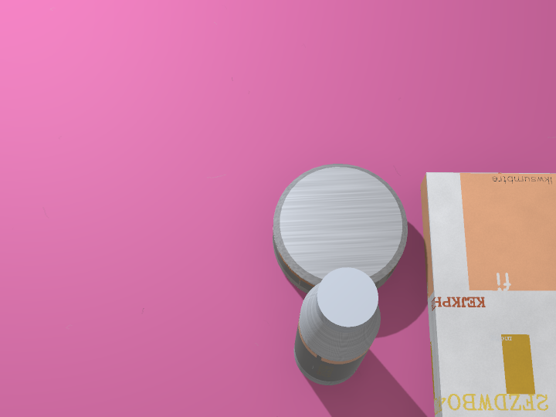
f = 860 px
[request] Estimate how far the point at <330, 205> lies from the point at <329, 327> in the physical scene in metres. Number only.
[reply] 0.131
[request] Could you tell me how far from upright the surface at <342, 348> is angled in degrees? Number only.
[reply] 18
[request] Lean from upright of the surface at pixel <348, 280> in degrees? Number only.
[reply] 90
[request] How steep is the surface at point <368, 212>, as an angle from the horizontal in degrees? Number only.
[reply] 0
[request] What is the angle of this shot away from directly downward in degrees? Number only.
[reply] 21
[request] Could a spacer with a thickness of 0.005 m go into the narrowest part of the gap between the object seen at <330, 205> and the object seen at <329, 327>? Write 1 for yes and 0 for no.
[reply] 1
